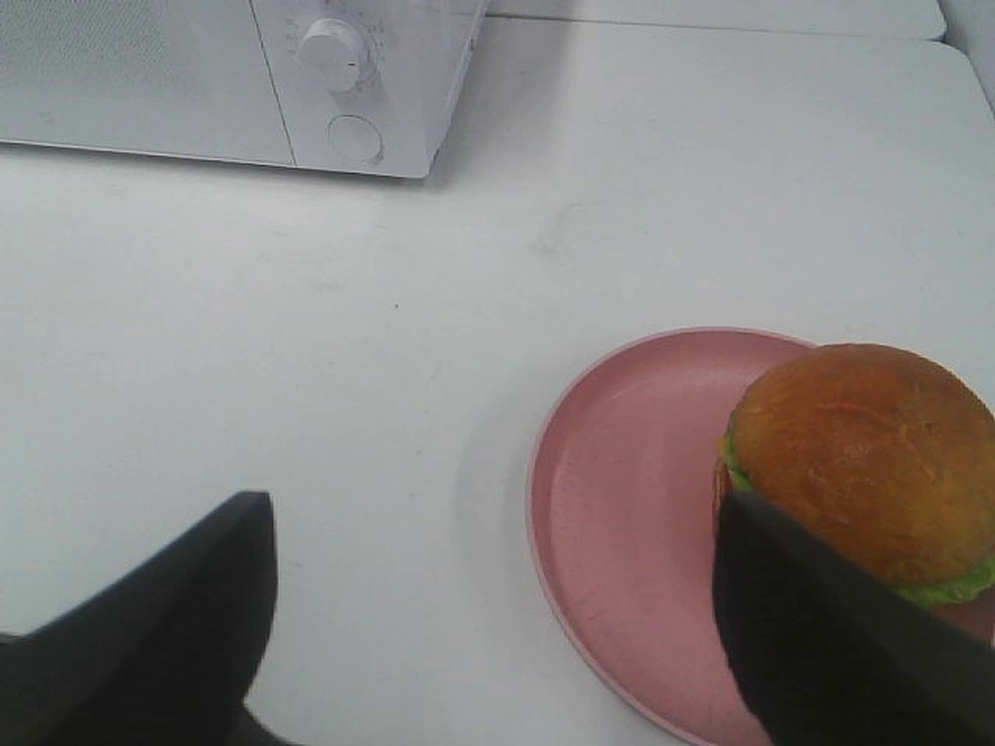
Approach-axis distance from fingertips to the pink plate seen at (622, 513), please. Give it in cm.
Around 20.4 centimeters
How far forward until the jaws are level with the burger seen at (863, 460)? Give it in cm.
Around 13.5 centimeters
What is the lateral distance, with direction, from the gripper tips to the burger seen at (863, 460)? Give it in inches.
Right: 5.1 inches
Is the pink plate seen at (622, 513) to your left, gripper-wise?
No
